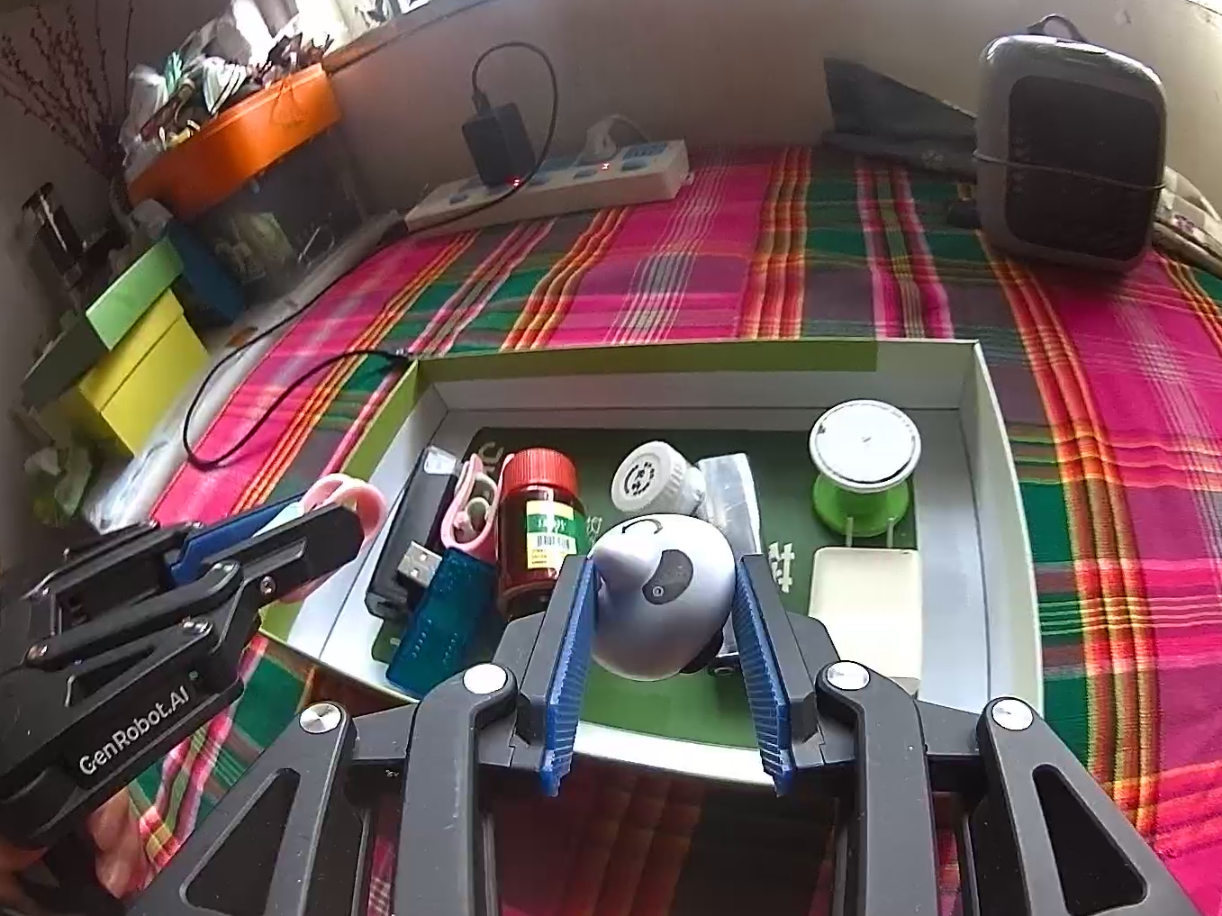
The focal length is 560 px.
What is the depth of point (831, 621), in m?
0.138
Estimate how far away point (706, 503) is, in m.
0.184
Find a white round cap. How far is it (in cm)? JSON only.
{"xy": [864, 444], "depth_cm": 15.9}
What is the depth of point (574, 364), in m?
0.224
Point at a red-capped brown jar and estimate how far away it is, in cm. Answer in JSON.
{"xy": [538, 510], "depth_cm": 17.1}
